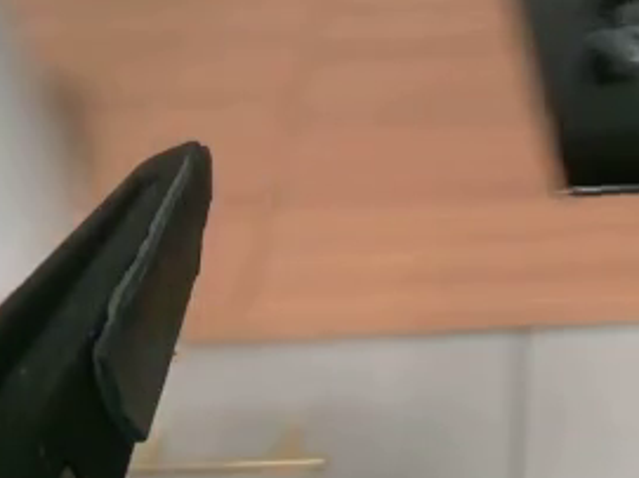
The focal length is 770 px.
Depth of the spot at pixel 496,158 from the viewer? I'd estimate 52.7 centimetres.
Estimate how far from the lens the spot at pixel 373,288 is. Maybe 45.2 centimetres.
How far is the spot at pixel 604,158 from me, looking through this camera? I'd say 51.1 centimetres.
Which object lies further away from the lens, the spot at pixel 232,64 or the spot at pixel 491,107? The spot at pixel 232,64, it's more distant.
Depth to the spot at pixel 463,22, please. The depth is 68.7 centimetres.
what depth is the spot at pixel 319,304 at 44.9 centimetres.
